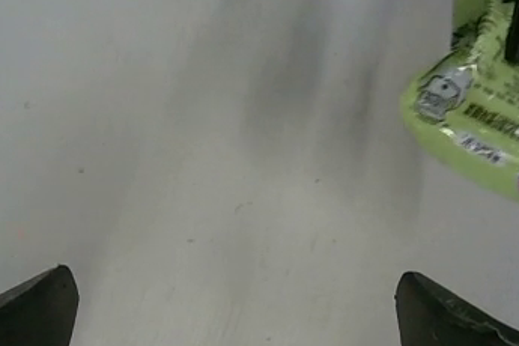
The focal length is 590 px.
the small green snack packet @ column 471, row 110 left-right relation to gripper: right
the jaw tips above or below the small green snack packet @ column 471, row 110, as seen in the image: below
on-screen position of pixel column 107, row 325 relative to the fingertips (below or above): below
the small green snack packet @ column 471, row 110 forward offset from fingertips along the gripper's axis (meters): 0.103
